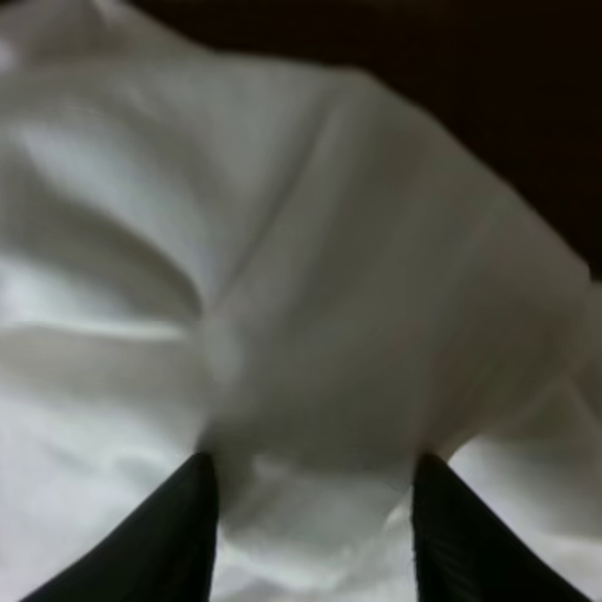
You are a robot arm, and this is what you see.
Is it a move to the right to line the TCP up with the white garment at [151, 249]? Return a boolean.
false
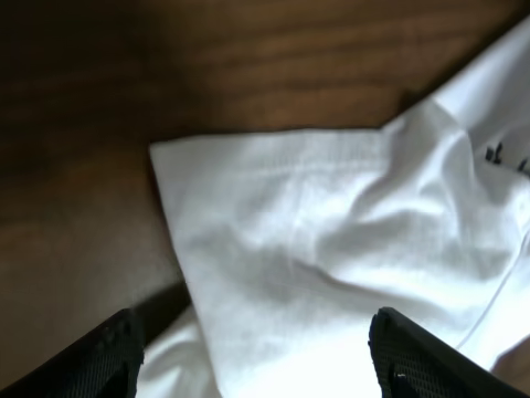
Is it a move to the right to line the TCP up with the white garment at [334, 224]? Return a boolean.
true
